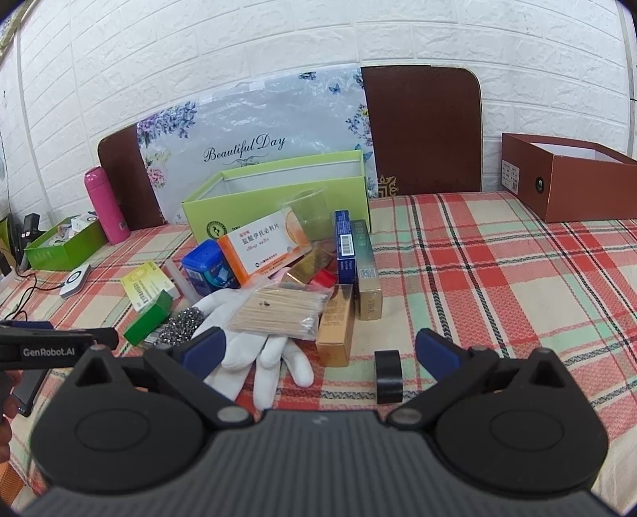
Need the closer of pixel (455, 254) and pixel (469, 208) to the camera.
Answer:
Pixel (455, 254).
Camera distance of pixel (78, 280)?
Answer:
42.8 centimeters.
depth of pixel (239, 202)
Answer:
41.0 centimeters.
How far apart, point to point, are pixel (231, 235) and pixel (239, 202)?
Answer:
10.0 centimeters.
